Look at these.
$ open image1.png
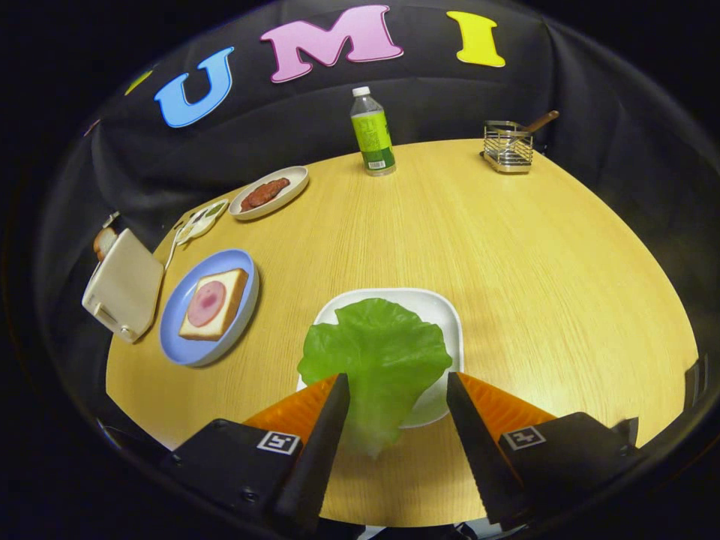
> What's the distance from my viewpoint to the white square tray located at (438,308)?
225 mm or so.
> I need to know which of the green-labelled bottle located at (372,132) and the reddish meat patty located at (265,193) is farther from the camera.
The reddish meat patty is farther.
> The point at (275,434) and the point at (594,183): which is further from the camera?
My answer is the point at (594,183).
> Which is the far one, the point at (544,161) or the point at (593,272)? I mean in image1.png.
The point at (544,161) is deeper.
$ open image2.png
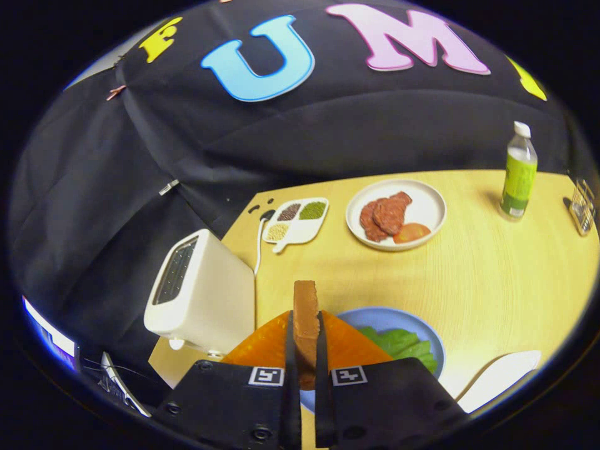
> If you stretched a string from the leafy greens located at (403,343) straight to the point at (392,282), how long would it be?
Around 119 mm, point to point.
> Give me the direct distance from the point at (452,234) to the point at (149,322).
It's about 526 mm.
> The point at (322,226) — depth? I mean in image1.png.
I'd estimate 385 mm.
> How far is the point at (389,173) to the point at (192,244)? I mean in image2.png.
Roughly 548 mm in a straight line.
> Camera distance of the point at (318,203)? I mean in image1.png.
Roughly 450 mm from the viewpoint.
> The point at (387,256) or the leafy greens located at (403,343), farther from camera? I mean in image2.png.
The point at (387,256), it's more distant.
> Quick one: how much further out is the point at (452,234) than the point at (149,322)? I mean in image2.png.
Around 94 mm deeper.
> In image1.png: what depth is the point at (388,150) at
About 426 mm.
